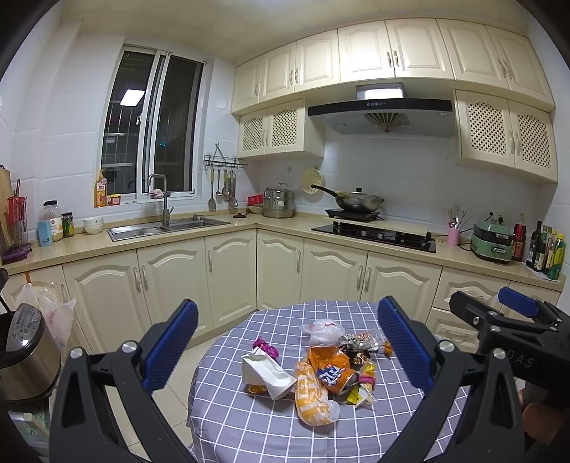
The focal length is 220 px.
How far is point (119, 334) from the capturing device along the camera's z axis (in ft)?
2.762

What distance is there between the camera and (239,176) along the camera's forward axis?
2052mm

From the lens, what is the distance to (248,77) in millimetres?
1592

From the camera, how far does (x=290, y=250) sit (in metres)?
1.400

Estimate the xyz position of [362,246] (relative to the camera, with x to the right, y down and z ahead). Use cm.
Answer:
(39.6, 4.3, 110.0)

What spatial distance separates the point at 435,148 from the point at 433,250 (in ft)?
2.593

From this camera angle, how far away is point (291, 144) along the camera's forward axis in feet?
5.184

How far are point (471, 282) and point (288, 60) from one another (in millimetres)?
1919

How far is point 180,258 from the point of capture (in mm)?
1119

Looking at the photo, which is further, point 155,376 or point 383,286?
point 383,286

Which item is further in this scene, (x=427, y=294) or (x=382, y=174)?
(x=382, y=174)

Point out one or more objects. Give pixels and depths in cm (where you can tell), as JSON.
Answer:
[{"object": "orange snack bag", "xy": [312, 397], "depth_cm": 26.7}, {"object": "wok", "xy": [356, 203], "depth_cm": 131.2}, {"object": "hanging plastic bag", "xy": [53, 313]}, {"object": "clear plastic bag", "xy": [321, 329]}, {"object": "blue checked cloth", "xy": [249, 420], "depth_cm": 24.7}, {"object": "purple candy wrapper", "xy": [265, 347]}]

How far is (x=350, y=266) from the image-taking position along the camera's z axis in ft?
3.801

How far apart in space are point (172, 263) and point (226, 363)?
2.867 feet

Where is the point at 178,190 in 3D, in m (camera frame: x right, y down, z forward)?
(-0.922, -0.404, 1.683)

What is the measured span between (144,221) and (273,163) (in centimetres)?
133.0

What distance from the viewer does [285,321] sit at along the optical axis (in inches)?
21.42
